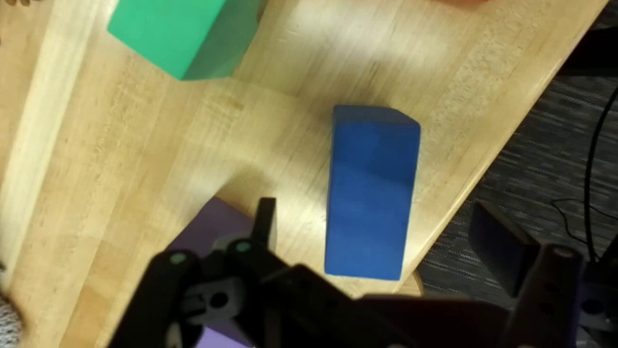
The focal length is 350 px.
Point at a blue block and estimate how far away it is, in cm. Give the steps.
Location: (371, 200)
Edges: (329, 190), (412, 195)
Size in pixels = sqrt((412 - 329)^2 + (195 - 190)^2) = 83 px
True size: about 3.7 cm
Depth = focal length * true size / size in pixels = 350 * 3.7 / 83 = 15.6 cm
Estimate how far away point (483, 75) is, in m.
0.214
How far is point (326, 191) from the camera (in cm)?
24.0
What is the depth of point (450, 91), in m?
0.217
